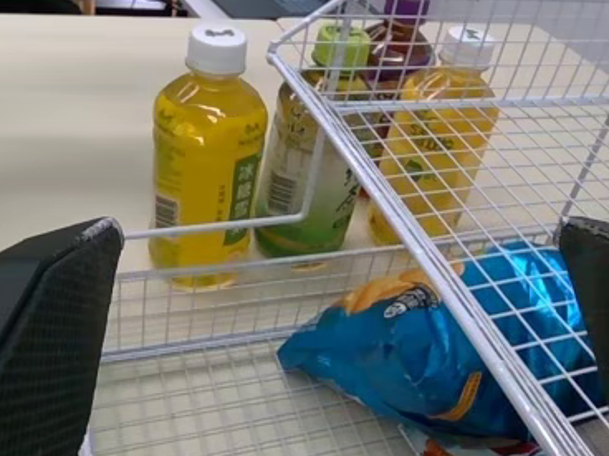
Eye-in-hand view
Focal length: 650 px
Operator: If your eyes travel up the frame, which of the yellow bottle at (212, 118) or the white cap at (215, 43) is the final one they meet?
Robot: The white cap
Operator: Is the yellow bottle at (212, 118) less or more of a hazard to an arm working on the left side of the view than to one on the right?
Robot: More
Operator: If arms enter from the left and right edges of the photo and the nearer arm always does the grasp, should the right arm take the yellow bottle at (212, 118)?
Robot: No
